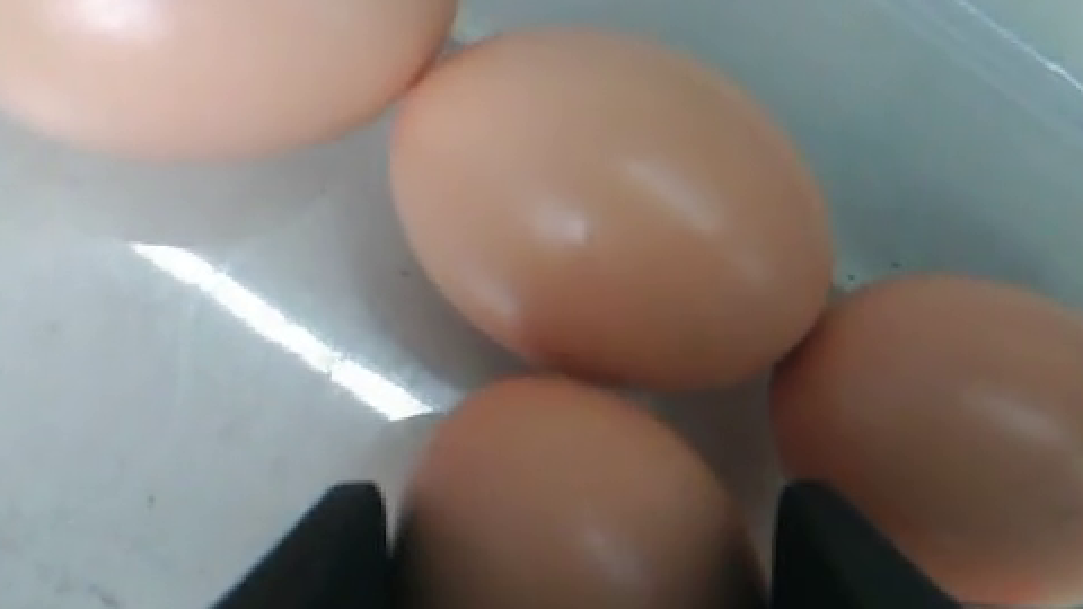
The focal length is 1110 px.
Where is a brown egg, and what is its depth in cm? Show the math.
Position in the image: (603, 201)
Edge pixels: (393, 177), (828, 239)
Size in pixels = √((828 - 393)² + (239 - 177)²) = 439 px
Physical size ≈ 5.3 cm
Depth = focal length · physical size / size in pixels = 1110 · 5.3 / 439 = 13.4 cm
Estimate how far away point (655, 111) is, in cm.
13.1
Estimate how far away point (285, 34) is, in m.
0.117
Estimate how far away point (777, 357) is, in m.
0.136
